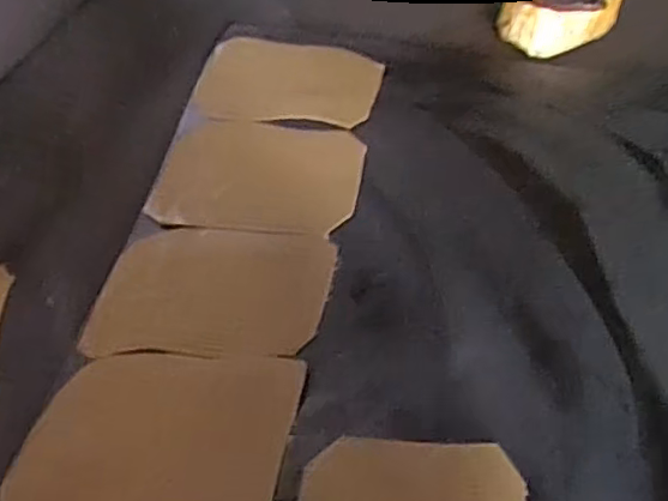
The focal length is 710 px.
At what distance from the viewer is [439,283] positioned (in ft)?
2.319

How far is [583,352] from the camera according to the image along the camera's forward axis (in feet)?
2.017

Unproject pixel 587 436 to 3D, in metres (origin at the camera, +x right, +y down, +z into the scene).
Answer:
(0.198, 0.146, 0.557)

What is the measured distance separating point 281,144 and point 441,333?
12.87 inches

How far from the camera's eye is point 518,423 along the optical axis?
0.581m

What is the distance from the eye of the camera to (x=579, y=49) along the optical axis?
3.476 feet

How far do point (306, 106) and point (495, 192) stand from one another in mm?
272

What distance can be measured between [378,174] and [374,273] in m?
0.152

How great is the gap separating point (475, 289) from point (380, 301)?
0.094 meters

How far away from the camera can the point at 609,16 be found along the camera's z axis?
105.7 cm

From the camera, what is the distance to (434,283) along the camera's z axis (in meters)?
0.707

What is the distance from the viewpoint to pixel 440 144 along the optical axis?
33.57 inches

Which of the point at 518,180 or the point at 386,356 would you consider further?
the point at 518,180

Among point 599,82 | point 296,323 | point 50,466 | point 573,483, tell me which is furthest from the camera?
point 599,82

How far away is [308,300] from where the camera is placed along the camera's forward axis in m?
0.695

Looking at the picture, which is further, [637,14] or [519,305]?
[637,14]

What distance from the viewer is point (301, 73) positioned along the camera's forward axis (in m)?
0.951

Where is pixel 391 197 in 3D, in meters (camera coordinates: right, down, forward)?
(0.065, -0.060, 0.799)

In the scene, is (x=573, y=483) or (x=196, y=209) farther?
(x=196, y=209)

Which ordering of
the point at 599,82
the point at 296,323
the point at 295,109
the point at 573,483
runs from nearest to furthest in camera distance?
the point at 573,483
the point at 296,323
the point at 295,109
the point at 599,82

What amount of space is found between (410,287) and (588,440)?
0.223 m

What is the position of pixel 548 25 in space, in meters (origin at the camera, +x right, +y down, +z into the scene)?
(0.310, -0.324, 1.027)

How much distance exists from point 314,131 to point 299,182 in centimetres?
8.4
